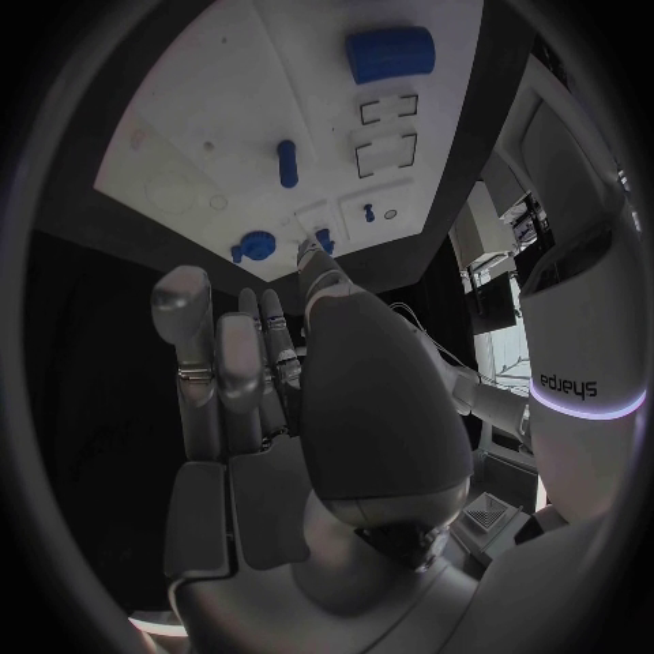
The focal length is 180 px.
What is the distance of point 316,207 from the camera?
0.241m

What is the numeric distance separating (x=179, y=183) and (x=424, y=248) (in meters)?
0.525

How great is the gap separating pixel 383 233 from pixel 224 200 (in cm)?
28.5

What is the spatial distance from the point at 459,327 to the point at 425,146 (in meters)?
1.574

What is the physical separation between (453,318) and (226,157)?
1727 mm

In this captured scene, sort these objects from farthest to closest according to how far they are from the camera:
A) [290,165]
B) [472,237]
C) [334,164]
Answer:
[472,237] > [334,164] > [290,165]

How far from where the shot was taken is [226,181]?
157mm

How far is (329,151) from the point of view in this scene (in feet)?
0.544

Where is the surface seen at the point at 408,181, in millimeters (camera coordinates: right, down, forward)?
(120, -162, 213)

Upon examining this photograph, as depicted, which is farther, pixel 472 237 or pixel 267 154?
pixel 472 237

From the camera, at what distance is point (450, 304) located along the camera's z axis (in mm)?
1364

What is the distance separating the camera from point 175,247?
233 mm

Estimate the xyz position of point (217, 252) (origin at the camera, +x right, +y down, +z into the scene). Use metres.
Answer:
(-0.183, -0.101, 0.280)

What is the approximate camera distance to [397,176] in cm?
20.6

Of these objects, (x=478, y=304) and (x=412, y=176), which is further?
(x=478, y=304)

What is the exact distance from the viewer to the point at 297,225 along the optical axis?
0.273m

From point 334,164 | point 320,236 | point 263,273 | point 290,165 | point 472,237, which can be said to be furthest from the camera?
point 472,237

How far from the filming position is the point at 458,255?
4.463 ft

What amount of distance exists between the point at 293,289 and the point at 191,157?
41.2 centimetres

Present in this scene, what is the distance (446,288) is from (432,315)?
24.3 centimetres

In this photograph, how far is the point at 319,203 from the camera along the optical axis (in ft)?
0.777

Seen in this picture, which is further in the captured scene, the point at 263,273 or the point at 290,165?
the point at 263,273

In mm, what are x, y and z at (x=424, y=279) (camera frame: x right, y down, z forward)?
(831, -298, 1352)
